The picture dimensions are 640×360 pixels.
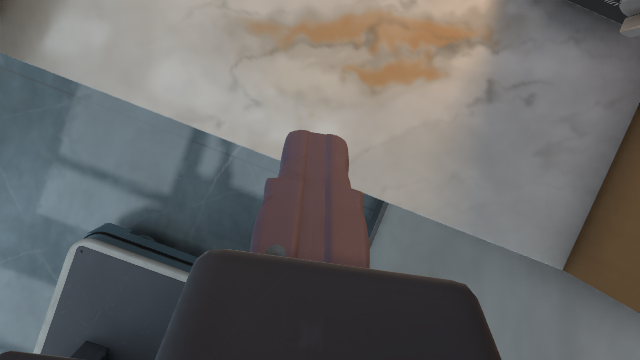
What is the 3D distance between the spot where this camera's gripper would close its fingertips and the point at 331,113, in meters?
0.20

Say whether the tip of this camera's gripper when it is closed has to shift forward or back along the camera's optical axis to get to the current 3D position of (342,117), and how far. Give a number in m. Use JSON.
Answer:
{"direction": "forward", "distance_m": 0.200}

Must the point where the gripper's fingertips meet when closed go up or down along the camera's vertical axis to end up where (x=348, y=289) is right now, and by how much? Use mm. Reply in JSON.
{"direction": "down", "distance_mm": 21}

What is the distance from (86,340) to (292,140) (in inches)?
42.37

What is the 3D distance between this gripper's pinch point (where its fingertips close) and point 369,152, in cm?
20.9

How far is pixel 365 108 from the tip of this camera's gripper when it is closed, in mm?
209

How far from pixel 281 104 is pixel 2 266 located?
1.21 metres

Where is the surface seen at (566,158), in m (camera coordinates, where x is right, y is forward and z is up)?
(0.201, 0.380, 0.018)

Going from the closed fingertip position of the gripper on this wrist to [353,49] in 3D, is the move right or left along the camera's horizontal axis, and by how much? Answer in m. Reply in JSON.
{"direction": "right", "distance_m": 0.028}

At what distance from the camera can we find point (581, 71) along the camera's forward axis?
372mm

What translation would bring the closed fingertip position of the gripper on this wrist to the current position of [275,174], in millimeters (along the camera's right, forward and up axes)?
(-115, 1056, 5)

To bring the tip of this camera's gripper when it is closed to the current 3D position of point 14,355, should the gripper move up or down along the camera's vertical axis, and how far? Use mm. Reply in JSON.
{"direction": "down", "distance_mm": 32}

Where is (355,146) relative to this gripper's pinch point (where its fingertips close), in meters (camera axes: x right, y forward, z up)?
(0.030, 0.203, 0.017)

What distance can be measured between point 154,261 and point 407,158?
805 millimetres

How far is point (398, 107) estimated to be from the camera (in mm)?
369

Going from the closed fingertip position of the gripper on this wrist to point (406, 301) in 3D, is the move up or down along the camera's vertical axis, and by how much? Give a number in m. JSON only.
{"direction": "down", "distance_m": 0.022}

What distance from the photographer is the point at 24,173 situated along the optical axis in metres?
1.20

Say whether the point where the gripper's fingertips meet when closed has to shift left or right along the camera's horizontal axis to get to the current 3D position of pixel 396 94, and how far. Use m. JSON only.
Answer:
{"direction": "right", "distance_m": 0.062}

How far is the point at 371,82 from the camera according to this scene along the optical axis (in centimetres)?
36.6

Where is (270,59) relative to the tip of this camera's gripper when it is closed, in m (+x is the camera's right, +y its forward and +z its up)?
(-0.036, 0.192, 0.084)
